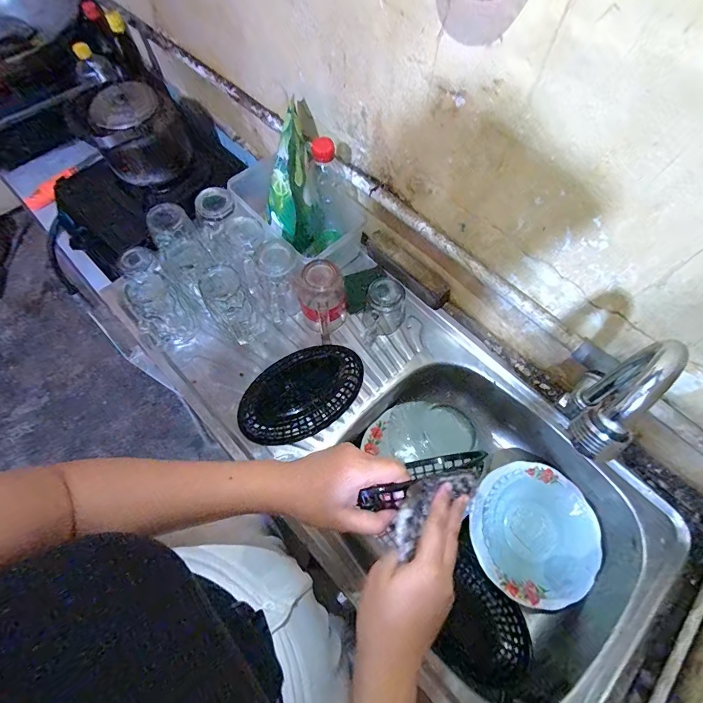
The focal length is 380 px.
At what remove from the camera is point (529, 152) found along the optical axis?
0.423 metres

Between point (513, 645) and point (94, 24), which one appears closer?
point (513, 645)

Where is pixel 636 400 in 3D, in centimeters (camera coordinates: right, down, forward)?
(18.9, 3.2, 25.4)

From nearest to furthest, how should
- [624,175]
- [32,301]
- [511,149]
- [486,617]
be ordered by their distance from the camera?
[624,175] → [511,149] → [486,617] → [32,301]

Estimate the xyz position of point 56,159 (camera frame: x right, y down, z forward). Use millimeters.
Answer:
(-780, -507, 1015)

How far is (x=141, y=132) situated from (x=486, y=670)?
111.8 cm

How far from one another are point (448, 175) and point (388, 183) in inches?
4.94

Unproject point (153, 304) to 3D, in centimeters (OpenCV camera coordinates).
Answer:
(-29.7, -7.1, 57.7)

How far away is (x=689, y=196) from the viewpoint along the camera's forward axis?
0.342m

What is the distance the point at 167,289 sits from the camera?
583 mm

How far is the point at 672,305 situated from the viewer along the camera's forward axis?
41.3cm

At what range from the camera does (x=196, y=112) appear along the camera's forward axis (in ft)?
3.043

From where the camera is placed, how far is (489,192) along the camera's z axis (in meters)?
0.496

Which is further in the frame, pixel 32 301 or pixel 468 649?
pixel 32 301

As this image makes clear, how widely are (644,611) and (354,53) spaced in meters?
0.831

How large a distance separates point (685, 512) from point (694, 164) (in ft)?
1.635

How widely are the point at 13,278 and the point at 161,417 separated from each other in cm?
78.4

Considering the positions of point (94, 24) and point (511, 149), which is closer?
point (511, 149)

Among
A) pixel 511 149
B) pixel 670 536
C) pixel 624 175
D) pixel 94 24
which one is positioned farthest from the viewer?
pixel 94 24

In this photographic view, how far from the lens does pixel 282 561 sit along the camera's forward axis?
43.6cm

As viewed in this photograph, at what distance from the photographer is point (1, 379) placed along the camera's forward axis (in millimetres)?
1365

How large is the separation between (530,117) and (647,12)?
4.68 inches

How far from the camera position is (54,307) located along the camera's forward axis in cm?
142.1
